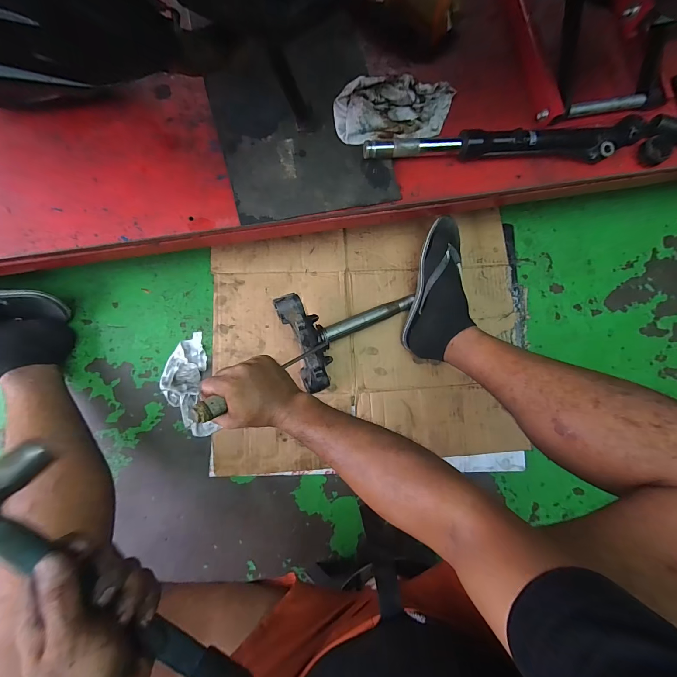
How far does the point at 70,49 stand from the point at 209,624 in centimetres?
56.3

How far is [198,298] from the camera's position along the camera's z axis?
1.997 feet

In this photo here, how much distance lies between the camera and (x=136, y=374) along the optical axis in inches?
23.12

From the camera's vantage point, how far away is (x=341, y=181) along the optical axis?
1.656ft

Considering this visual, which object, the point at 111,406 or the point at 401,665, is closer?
the point at 401,665

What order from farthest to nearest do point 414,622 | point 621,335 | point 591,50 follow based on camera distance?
point 621,335, point 591,50, point 414,622

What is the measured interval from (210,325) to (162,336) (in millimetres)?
90

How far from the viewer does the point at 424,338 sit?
0.583 meters

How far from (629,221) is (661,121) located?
0.217m

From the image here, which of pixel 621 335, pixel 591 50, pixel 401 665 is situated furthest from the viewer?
pixel 621 335

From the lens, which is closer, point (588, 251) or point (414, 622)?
point (414, 622)

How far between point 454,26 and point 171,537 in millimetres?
1030

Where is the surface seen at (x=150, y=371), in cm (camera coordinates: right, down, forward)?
(-35.7, 6.3, 59.0)

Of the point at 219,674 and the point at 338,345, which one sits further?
the point at 338,345

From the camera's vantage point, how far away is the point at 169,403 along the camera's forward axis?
575mm

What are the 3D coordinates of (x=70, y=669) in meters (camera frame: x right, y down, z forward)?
(-0.183, 0.227, 0.213)

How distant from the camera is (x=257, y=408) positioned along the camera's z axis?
0.383m

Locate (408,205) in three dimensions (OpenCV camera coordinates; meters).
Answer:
(0.117, -0.224, 0.524)

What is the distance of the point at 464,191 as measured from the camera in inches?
20.88

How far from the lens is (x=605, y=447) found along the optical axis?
1.063ft

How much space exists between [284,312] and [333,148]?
0.280m

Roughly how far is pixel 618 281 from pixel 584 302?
0.104 metres

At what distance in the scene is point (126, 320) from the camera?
23.41 inches
